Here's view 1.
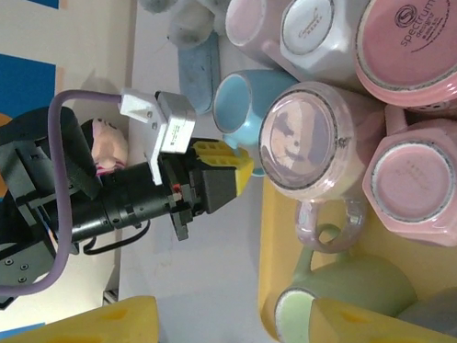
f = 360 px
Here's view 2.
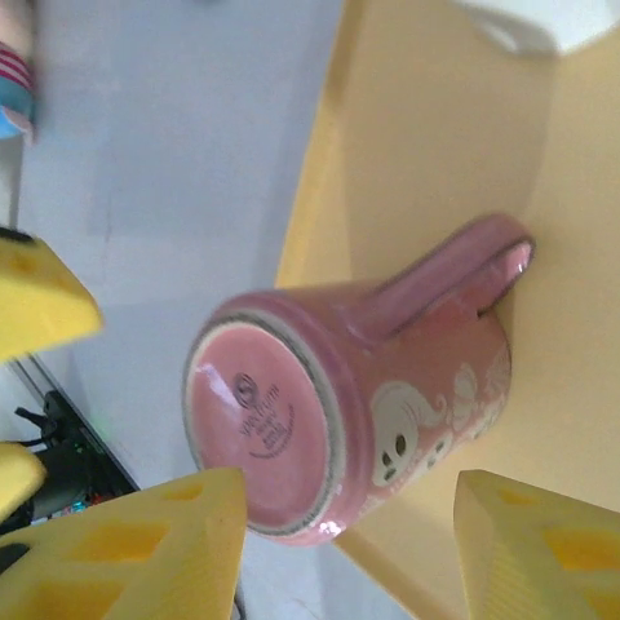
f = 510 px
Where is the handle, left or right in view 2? right
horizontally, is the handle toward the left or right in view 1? right
